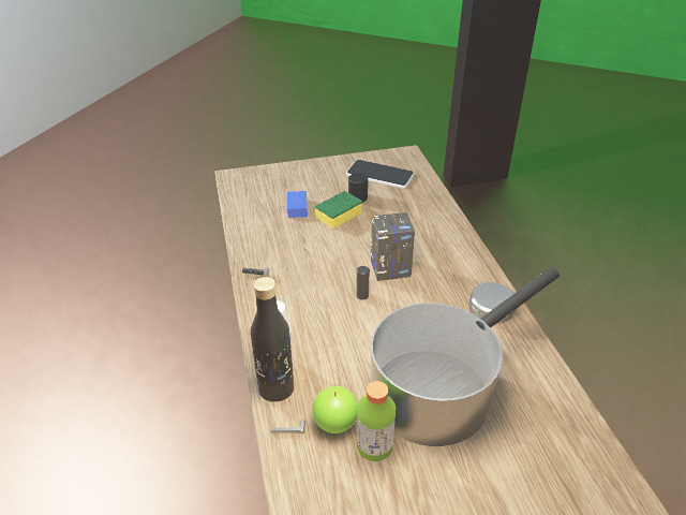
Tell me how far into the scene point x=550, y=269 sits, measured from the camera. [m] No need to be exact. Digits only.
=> 1.0
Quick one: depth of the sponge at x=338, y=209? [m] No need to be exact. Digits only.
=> 1.4
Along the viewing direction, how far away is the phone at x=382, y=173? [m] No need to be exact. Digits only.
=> 1.5
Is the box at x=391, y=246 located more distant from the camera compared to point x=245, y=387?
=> No
